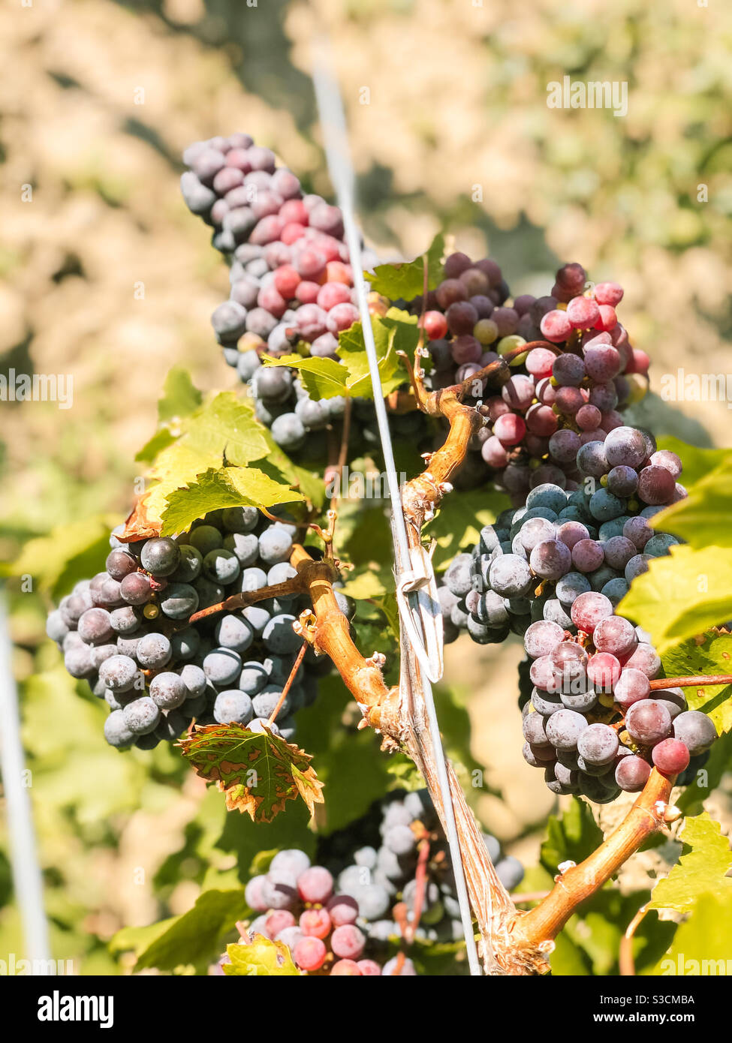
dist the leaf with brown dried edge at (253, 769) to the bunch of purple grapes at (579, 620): 14.4 cm
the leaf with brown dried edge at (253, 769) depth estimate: 47.9 cm
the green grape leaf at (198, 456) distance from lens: 50.8 cm
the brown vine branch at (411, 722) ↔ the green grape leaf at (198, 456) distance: 15.8 cm
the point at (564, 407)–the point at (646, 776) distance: 16.0 cm
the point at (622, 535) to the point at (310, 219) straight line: 23.6 cm
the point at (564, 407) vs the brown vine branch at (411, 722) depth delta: 8.0 cm
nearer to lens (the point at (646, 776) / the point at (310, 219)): the point at (646, 776)
